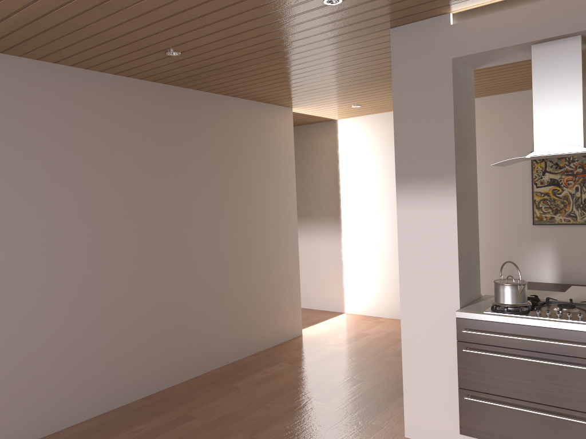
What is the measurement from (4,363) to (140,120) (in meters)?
2.12

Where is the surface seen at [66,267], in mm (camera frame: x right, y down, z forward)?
(-1692, 361, 3783)

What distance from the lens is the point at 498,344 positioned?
2.91 meters

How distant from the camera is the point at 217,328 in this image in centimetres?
499

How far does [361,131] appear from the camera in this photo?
680 cm

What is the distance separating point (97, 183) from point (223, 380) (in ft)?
6.81

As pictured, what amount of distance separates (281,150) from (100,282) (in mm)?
2622

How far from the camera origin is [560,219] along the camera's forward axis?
5380mm

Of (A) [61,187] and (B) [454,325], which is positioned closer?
(B) [454,325]

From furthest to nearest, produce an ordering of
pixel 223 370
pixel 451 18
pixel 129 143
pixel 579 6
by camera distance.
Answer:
1. pixel 223 370
2. pixel 129 143
3. pixel 451 18
4. pixel 579 6

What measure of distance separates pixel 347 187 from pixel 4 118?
14.6 ft

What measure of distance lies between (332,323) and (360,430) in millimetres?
3053

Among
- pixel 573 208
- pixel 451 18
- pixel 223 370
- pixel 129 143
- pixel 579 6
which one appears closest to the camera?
pixel 579 6

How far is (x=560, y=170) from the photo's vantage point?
5.35 m

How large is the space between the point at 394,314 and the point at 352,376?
2218mm

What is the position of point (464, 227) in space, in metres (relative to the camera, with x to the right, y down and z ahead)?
(1.08, 0.05, 3.20)

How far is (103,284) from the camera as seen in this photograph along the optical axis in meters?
4.02

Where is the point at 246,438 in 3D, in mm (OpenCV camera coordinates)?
(-315, 1503, 3475)

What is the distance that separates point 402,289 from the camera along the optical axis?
11.0 feet

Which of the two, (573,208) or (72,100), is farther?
(573,208)

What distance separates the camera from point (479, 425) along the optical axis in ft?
9.86

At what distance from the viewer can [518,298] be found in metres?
2.92

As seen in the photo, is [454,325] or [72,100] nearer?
[454,325]
